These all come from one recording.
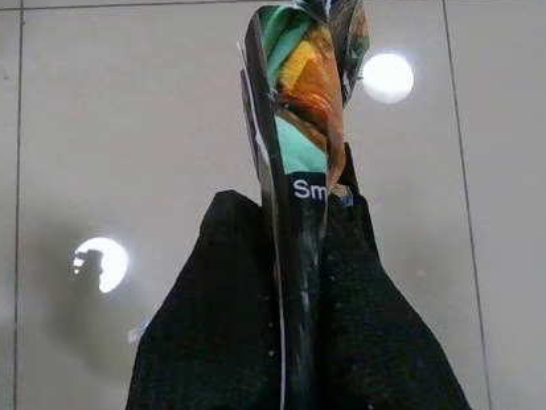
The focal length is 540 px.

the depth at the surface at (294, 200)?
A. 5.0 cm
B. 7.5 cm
B

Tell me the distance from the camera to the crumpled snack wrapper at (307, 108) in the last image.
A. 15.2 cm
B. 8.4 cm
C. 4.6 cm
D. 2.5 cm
B

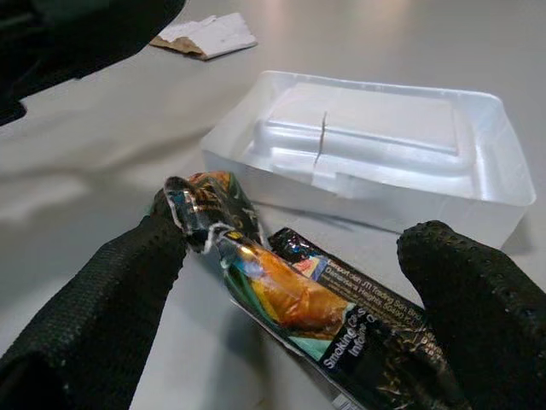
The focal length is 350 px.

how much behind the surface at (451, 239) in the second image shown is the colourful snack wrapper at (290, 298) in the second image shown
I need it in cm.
2.2 cm

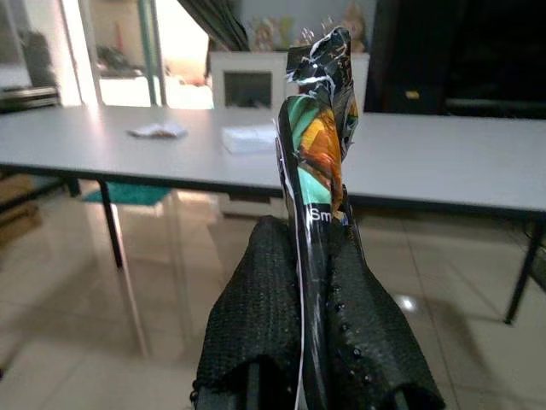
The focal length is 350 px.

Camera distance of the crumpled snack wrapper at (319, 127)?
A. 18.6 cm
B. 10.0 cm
B

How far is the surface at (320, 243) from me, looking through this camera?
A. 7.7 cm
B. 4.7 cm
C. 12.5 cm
A

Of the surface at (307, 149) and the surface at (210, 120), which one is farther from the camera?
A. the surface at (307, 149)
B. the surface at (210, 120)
B

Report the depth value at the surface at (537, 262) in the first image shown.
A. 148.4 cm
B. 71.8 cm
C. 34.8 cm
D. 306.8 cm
B

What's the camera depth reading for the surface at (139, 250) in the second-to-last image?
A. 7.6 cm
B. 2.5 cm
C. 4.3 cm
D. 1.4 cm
A

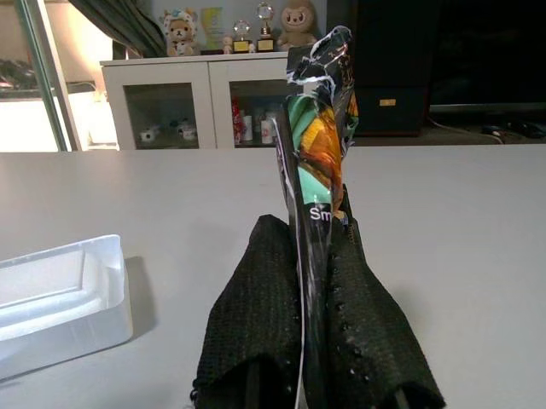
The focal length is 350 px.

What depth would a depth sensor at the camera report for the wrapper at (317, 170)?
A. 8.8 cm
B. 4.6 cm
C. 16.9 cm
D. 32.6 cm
A

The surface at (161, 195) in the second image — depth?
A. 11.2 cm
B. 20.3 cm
A

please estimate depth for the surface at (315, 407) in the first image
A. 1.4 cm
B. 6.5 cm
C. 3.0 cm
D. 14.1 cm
B

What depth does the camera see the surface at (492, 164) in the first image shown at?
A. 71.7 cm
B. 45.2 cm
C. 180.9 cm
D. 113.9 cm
A

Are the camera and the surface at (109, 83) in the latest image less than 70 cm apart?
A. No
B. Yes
A

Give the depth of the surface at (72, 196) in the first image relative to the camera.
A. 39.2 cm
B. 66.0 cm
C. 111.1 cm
B

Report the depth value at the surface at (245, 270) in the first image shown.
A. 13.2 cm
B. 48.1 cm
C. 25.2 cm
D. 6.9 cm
D

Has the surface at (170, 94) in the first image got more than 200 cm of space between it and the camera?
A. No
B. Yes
A

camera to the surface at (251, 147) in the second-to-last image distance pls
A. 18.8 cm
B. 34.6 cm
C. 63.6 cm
C

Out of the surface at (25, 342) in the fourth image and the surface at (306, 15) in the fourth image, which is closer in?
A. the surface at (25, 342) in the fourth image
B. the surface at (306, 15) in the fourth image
A

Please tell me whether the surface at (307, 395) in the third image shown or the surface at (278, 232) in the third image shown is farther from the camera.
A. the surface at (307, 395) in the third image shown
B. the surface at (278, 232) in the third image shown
B

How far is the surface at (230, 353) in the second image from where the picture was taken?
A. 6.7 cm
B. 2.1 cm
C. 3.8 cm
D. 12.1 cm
D

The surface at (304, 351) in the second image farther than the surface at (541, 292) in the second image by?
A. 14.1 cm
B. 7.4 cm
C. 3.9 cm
C

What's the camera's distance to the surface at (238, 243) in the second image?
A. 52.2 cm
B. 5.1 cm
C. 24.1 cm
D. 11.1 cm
D

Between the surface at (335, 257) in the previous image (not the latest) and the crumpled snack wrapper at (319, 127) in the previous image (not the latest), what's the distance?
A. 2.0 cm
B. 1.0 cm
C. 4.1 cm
C

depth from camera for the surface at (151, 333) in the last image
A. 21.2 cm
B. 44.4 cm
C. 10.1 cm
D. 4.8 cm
A

